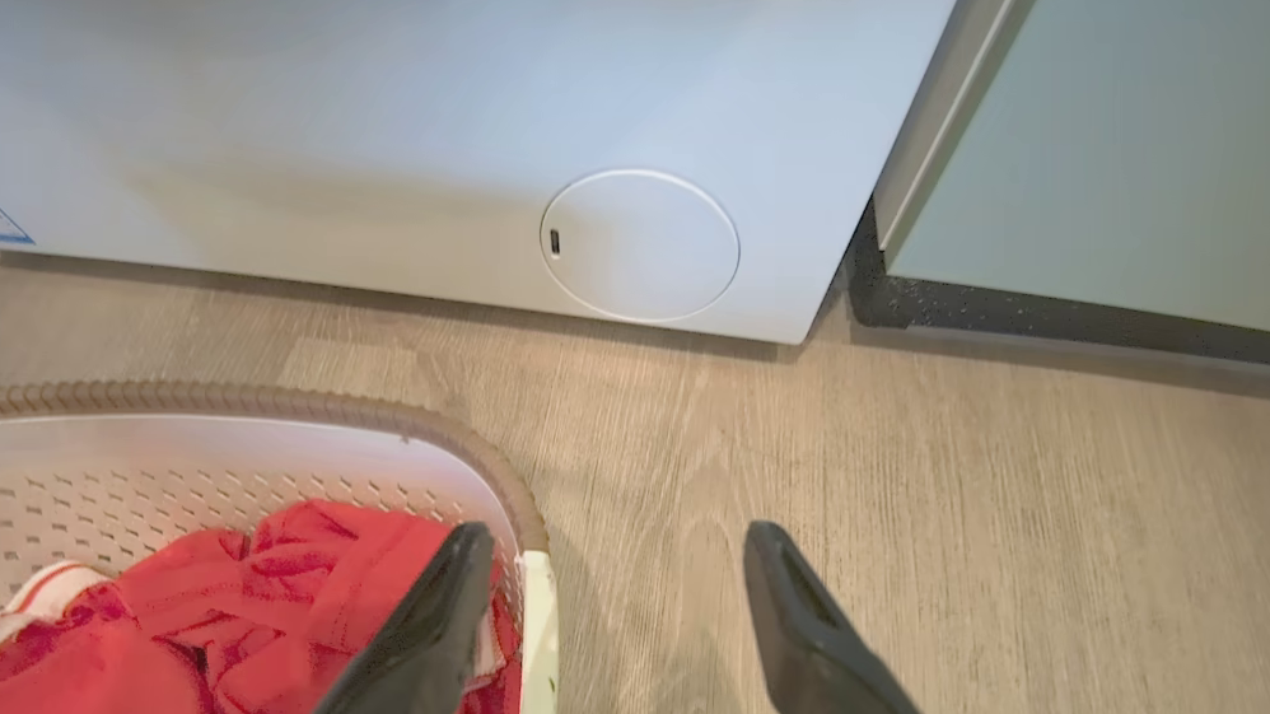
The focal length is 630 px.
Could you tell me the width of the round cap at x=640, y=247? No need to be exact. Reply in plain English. For the round cap at x=640, y=247, the width is 108 mm.
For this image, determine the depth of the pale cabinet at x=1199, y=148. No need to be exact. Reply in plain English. The camera's distance to the pale cabinet at x=1199, y=148 comes out to 264 mm.
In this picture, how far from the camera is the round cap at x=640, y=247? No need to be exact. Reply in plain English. The round cap at x=640, y=247 sits 348 mm from the camera.
